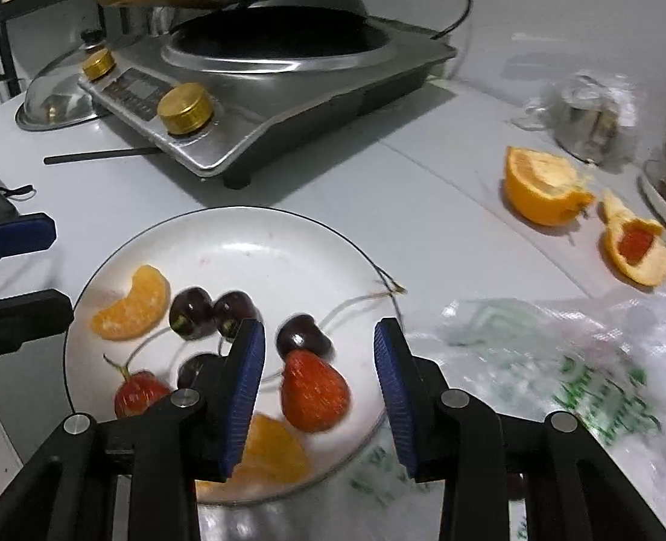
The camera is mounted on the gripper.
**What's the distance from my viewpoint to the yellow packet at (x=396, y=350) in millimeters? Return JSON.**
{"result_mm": null}

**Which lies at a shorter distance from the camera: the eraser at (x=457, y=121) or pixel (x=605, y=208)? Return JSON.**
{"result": null}

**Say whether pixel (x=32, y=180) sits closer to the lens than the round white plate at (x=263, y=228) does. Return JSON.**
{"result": false}

